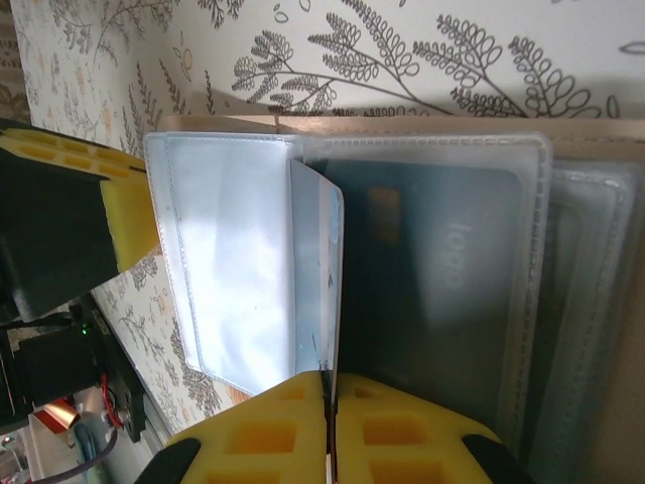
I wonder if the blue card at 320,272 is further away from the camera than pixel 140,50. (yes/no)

no

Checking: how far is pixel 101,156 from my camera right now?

6.1 inches

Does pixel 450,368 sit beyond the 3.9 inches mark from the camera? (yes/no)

no

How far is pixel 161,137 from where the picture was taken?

4.4 inches

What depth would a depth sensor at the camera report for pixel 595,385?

2.5 inches

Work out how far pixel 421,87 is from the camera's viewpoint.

3.2 inches

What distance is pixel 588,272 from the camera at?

2.4 inches

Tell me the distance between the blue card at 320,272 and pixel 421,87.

1.8 inches

